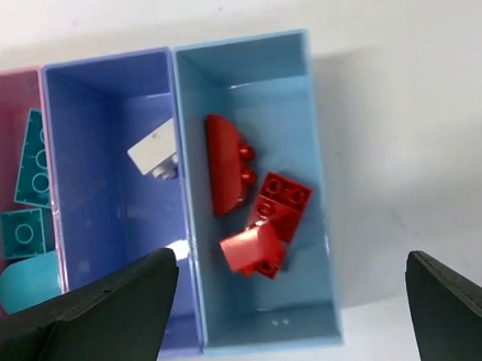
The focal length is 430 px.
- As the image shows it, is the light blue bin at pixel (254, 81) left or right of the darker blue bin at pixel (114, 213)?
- right
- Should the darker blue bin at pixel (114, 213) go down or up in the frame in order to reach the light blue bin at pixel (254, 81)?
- up
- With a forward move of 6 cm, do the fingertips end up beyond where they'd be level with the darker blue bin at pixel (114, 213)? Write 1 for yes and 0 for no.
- 0
